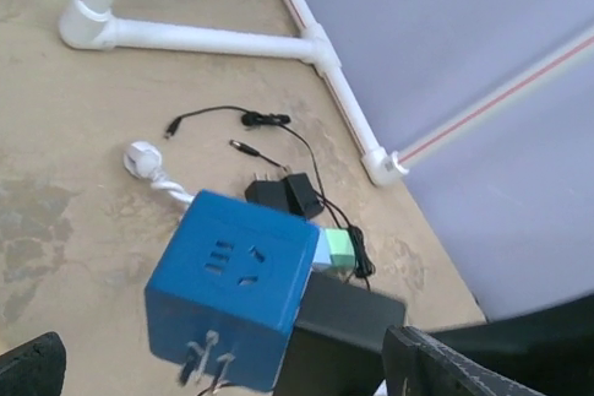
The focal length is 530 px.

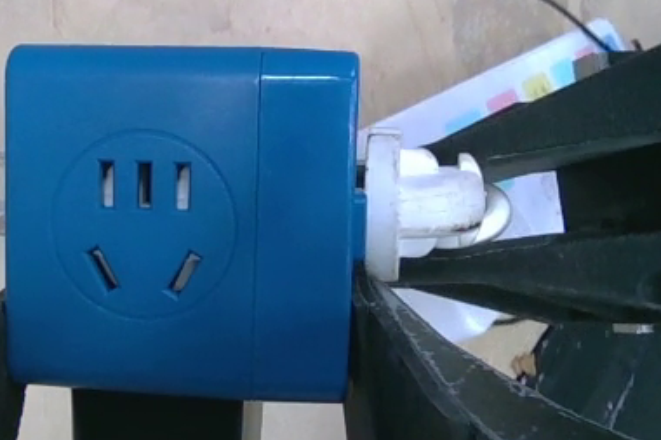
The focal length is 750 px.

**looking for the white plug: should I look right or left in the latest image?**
right

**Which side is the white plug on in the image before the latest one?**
left

